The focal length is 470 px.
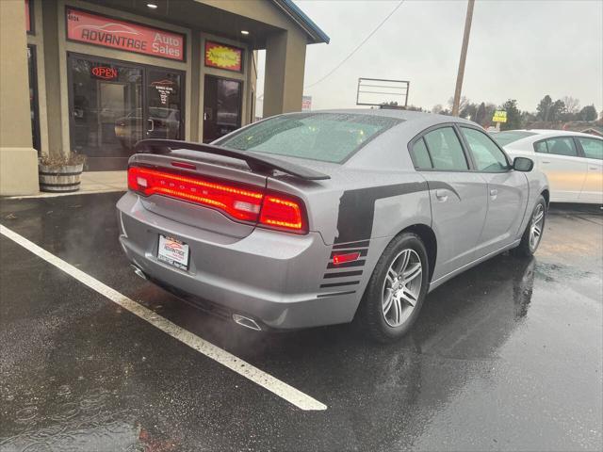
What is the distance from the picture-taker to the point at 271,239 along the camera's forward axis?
2396 millimetres

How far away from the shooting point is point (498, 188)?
13.6ft

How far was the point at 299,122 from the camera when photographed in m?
3.66

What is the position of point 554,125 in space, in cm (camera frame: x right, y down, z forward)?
(3524, -1398, 6512)

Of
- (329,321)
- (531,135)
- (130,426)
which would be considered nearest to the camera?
(130,426)

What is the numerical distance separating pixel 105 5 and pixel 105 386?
9.68 meters

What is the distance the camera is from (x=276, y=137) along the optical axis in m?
3.52

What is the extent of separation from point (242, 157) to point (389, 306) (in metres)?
1.41

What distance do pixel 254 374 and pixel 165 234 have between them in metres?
0.97

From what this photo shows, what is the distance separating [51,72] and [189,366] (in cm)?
896

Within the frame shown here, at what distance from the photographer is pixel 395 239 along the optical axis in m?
2.90

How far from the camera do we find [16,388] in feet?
7.91

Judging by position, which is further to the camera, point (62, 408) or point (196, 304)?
point (196, 304)

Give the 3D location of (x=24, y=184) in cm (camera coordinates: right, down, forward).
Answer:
(-429, -65, 725)

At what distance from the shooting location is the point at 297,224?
93.5 inches

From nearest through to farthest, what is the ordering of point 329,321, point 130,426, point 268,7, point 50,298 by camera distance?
point 130,426 → point 329,321 → point 50,298 → point 268,7

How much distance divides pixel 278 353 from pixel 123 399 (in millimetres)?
952

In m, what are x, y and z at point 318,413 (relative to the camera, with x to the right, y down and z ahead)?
(0.09, 0.95, 2.37)

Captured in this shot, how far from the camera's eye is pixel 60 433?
210cm

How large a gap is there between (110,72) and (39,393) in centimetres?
943

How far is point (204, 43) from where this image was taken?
11.8m

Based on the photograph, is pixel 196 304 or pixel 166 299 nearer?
pixel 196 304

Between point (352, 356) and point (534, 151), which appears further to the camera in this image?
point (534, 151)
